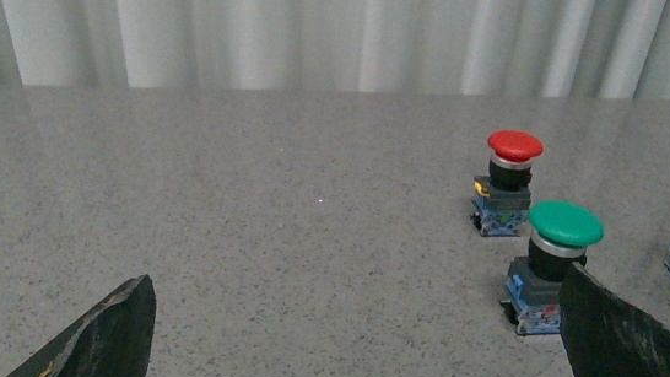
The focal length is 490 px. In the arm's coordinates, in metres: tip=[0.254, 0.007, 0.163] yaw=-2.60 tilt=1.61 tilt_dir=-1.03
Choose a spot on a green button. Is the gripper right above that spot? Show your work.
Green button: pixel (565, 222)
Going straight down, the gripper lands: below the image
Error right in the image ~ 0.134 m
Error up in the image ~ 0.140 m
Image right, in the arm's axes = (cos(yaw), sin(yaw)) = (cos(-2.60), sin(-2.60)) = (-0.857, -0.516)
Image up, in the arm's axes = (-sin(yaw), cos(yaw)) = (0.516, -0.857)
Move = error right * image right + error up * image up = 0.134 * (-0.857, -0.516) + 0.140 * (0.516, -0.857) = (-0.043, -0.189) m
Goal = tip + move = (0.254, 0.007) + (-0.043, -0.189) = (0.211, -0.182) m
Distance to move = sqrt((-0.043)**2 + (-0.189)**2) = 0.194 m
Lined up (within 0.02 m)? 0.194 >= 0.02, so no
